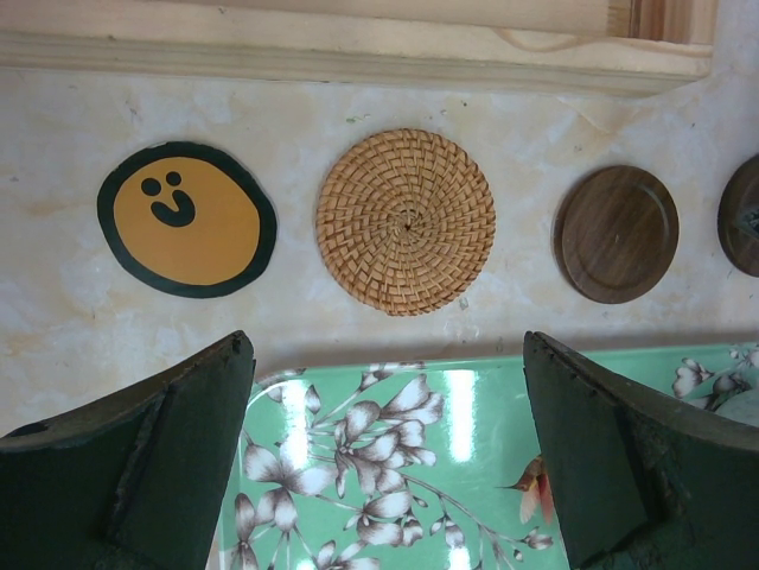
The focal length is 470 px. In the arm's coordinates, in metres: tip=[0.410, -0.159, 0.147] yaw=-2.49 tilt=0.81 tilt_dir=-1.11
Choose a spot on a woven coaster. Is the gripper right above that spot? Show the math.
Woven coaster: at (404, 214)
Spot straight below the gripper: (348, 300)
Gap right in the picture ~ 0.033 m
Gap up in the picture ~ 0.050 m
Picture right, in the arm's axes = (cos(yaw), sin(yaw)) = (cos(-2.49), sin(-2.49)) = (-0.795, -0.606)
Picture up, in the arm's axes = (-sin(yaw), cos(yaw)) = (0.606, -0.795)
Move = gap right * picture right + gap up * picture up = 0.033 * (-0.795, -0.606) + 0.050 * (0.606, -0.795) = (0.004, -0.060) m
New position = tip + move = (0.410, -0.159) + (0.004, -0.060) = (0.414, -0.219) m
Distance to move = sqrt(0.004**2 + (-0.060)**2) = 0.060 m
Lined up (within 0.02 m)? 0.060 >= 0.02, so no
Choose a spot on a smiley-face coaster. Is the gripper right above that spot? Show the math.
Smiley-face coaster: at (187, 222)
Spot straight below the gripper: (348, 300)
Gap right in the picture ~ -0.087 m
Gap up in the picture ~ 0.045 m
Picture right, in the arm's axes = (cos(yaw), sin(yaw)) = (cos(-2.49), sin(-2.49)) = (-0.795, -0.606)
Picture up, in the arm's axes = (-sin(yaw), cos(yaw)) = (0.606, -0.795)
Move = gap right * picture right + gap up * picture up = -0.087 * (-0.795, -0.606) + 0.045 * (0.606, -0.795) = (0.096, 0.017) m
New position = tip + move = (0.410, -0.159) + (0.096, 0.017) = (0.506, -0.142) m
Distance to move = sqrt(0.096**2 + 0.017**2) = 0.097 m
Lined up (within 0.02 m)? 0.097 >= 0.02, so no
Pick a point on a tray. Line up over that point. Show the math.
Tray: at (375, 466)
Spot straight below the gripper: (348, 300)
Gap right in the picture ~ 0.016 m
Gap up in the picture ~ -0.106 m
Picture right, in the arm's axes = (cos(yaw), sin(yaw)) = (cos(-2.49), sin(-2.49)) = (-0.795, -0.606)
Picture up, in the arm's axes = (-sin(yaw), cos(yaw)) = (0.606, -0.795)
Move = gap right * picture right + gap up * picture up = 0.016 * (-0.795, -0.606) + (-0.106) * (0.606, -0.795) = (-0.077, 0.075) m
New position = tip + move = (0.410, -0.159) + (-0.077, 0.075) = (0.333, -0.084) m
Distance to move = sqrt((-0.077)**2 + 0.075**2) = 0.107 m
Lined up before moving (within 0.02 m)? 0.107 >= 0.02, so no
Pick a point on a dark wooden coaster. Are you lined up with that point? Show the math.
Dark wooden coaster: at (618, 226)
Spot straight below the gripper: (348, 300)
Gap right in the picture ~ 0.176 m
Gap up in the picture ~ 0.044 m
Picture right, in the arm's axes = (cos(yaw), sin(yaw)) = (cos(-2.49), sin(-2.49)) = (-0.795, -0.606)
Picture up, in the arm's axes = (-sin(yaw), cos(yaw)) = (0.606, -0.795)
Move = gap right * picture right + gap up * picture up = 0.176 * (-0.795, -0.606) + 0.044 * (0.606, -0.795) = (-0.113, -0.142) m
New position = tip + move = (0.410, -0.159) + (-0.113, -0.142) = (0.297, -0.301) m
Distance to move = sqrt((-0.113)**2 + (-0.142)**2) = 0.181 m
Lined up (within 0.02 m)? 0.181 >= 0.02, so no
